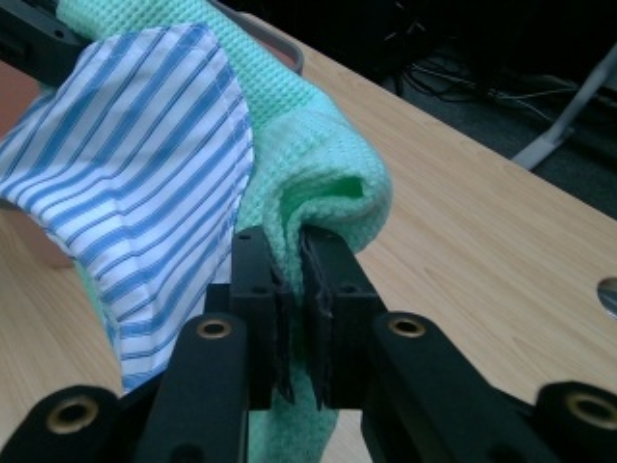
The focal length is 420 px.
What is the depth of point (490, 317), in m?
0.306
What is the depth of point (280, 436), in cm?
8.8
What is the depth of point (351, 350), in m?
0.074
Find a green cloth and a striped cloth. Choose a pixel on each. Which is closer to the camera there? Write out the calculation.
Green cloth: at (321, 180), depth ~ 9.7 cm
Striped cloth: at (120, 163), depth ~ 14.1 cm
Compare the depths: 9.7 < 14.1
Closer to the camera: green cloth
